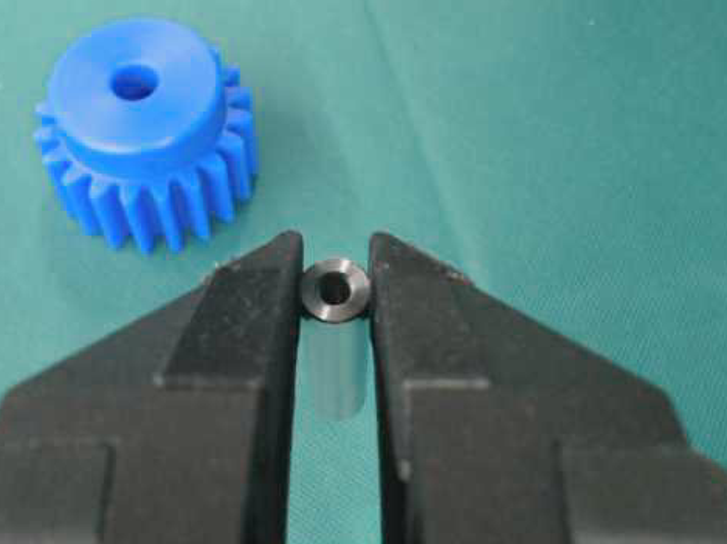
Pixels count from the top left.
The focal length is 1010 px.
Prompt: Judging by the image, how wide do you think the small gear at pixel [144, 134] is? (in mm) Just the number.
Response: 63

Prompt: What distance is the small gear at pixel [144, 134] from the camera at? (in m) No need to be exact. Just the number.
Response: 0.28

